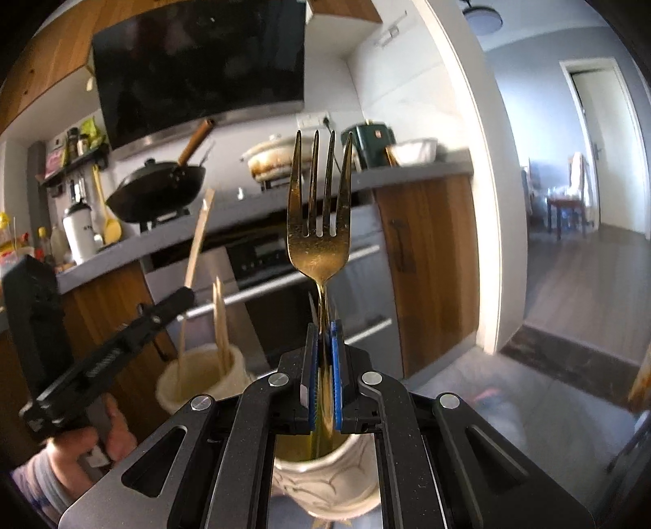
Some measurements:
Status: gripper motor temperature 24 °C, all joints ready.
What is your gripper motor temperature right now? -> 24 °C
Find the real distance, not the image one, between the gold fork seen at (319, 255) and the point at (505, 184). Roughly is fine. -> 91cm
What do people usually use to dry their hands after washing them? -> A towel
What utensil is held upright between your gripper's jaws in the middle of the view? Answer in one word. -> Fork
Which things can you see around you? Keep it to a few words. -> Fork, black pan, oven, cabinets, pots, chair, door
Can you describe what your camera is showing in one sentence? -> My black gripper is holding up a metal utensil in a kitchen with a stove, wooden cabinets and a doorway to another room on the right.
